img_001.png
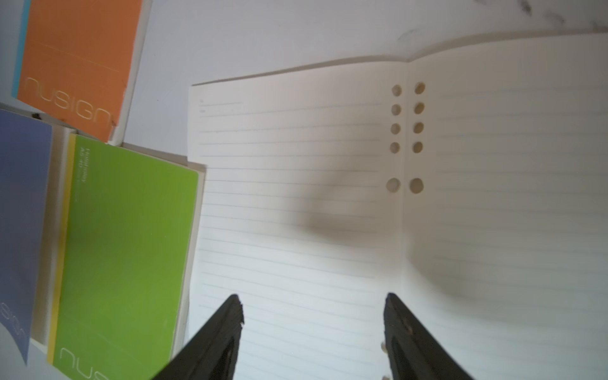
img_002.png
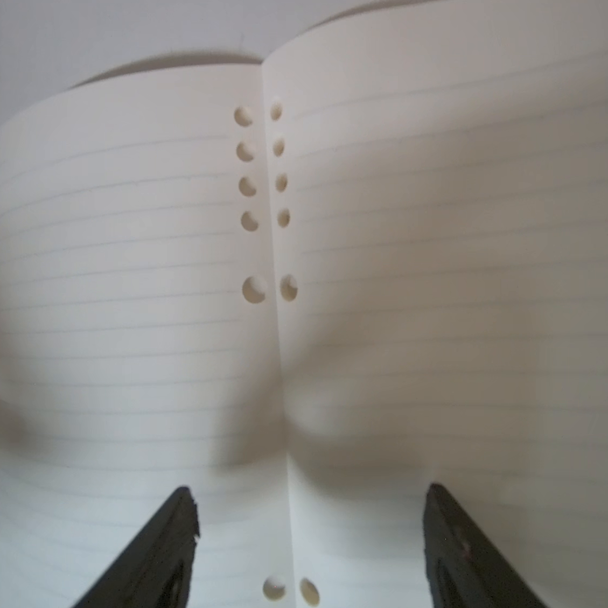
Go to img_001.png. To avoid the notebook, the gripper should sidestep left.
